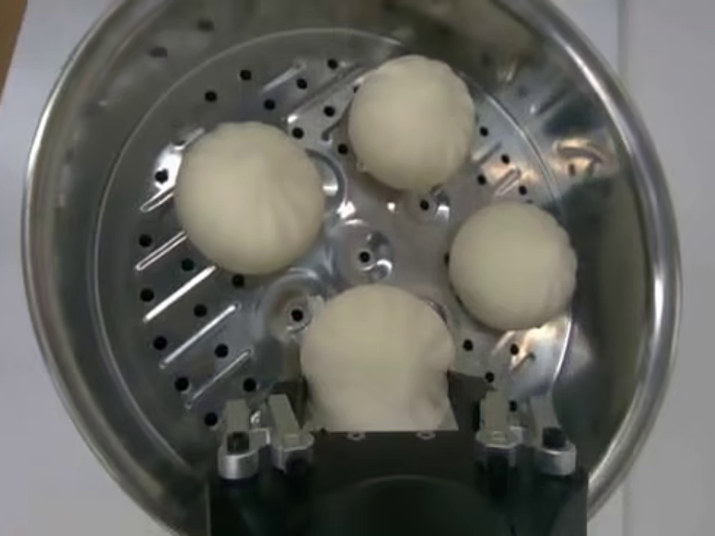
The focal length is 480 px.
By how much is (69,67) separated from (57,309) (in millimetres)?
92

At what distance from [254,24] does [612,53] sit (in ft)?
1.587

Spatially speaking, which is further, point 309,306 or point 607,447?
point 309,306

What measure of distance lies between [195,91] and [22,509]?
31.4 centimetres

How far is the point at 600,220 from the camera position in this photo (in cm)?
27.6

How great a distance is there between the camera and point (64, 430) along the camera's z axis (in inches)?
13.75

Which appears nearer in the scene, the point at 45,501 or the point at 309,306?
the point at 309,306

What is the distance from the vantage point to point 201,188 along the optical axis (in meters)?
0.209

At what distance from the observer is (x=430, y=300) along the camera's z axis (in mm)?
276

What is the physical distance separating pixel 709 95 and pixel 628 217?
333 millimetres

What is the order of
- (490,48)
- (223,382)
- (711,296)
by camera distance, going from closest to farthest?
(223,382)
(490,48)
(711,296)

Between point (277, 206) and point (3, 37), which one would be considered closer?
point (277, 206)

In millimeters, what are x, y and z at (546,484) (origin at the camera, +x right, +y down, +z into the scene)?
(56, 64, 141)

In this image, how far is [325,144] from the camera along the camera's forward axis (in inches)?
11.11

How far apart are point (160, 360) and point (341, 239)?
0.373 ft

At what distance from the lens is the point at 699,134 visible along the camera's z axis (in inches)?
18.78

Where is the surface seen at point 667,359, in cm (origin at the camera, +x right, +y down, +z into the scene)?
(15.1, 4.4, 23.1)

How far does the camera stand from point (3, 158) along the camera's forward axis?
376mm

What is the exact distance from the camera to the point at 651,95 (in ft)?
1.716

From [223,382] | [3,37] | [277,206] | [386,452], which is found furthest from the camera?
[3,37]

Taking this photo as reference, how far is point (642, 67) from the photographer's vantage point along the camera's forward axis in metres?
0.539

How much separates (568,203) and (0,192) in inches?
16.32

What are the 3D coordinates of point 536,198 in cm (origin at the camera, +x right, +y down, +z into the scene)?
(11.2, -4.3, 30.0)
